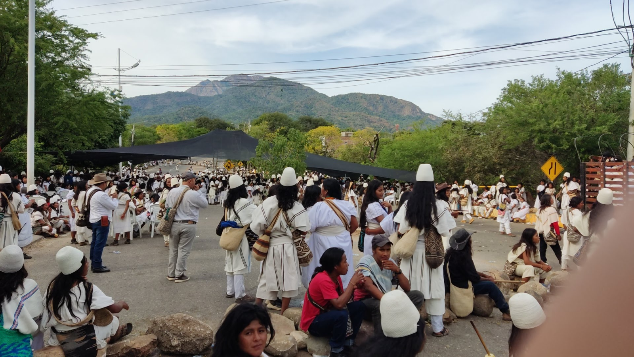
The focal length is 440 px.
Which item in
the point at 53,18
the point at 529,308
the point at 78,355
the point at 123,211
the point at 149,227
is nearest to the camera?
the point at 529,308

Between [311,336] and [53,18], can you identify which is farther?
[53,18]

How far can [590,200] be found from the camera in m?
11.5

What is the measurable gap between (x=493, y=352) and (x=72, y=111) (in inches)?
794

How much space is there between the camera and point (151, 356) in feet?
14.2

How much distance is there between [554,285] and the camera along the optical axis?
674cm

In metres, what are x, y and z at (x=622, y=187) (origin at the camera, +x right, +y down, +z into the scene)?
(7.25, 0.21, 10.39)

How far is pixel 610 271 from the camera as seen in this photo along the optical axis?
0.70 meters

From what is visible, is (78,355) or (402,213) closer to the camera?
(78,355)

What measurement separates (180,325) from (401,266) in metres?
2.56

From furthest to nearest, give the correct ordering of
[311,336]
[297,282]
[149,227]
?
[149,227]
[297,282]
[311,336]

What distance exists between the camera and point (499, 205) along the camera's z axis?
1656cm

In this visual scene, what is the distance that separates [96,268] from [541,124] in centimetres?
2059

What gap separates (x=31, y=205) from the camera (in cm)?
1081

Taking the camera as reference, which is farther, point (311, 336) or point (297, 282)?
point (297, 282)

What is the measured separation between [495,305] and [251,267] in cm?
452

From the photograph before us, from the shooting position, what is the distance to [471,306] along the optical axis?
19.0ft

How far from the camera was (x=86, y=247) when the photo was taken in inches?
398

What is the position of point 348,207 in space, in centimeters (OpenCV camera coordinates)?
(43, 39, 595)

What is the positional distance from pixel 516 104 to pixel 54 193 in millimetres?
22515

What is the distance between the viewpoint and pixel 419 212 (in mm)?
4973

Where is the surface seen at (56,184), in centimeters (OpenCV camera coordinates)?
(-1285, 28, 2158)

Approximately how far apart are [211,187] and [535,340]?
22769 millimetres
